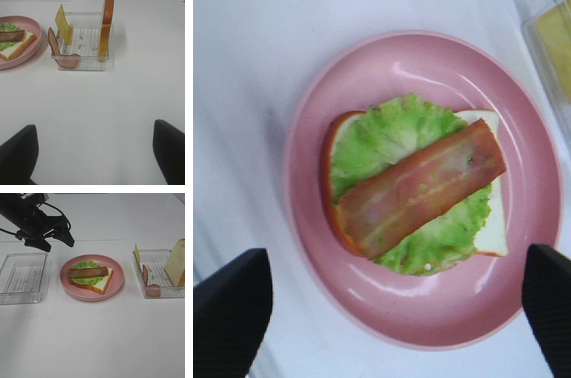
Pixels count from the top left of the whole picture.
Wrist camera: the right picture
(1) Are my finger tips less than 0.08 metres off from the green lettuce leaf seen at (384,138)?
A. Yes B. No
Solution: B
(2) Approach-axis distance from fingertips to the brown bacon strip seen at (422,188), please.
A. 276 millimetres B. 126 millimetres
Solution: B
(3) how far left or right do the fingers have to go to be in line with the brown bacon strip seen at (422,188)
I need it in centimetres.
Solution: right: 1.8 centimetres
